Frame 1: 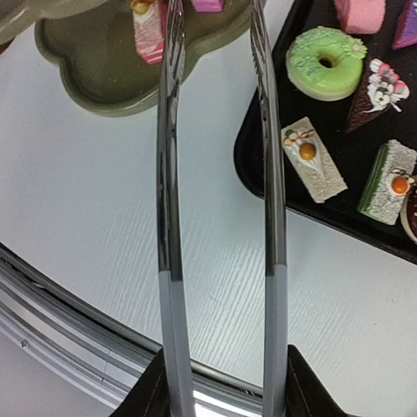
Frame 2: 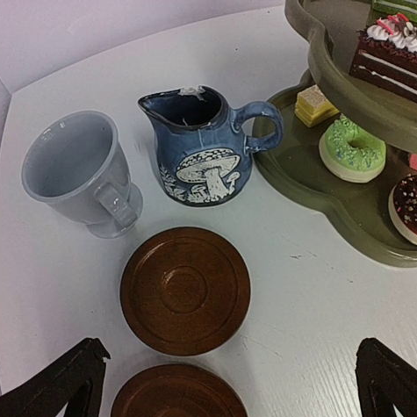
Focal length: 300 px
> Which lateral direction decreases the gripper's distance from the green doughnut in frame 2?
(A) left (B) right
(B) right
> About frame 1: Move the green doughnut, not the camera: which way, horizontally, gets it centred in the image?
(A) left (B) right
(A) left
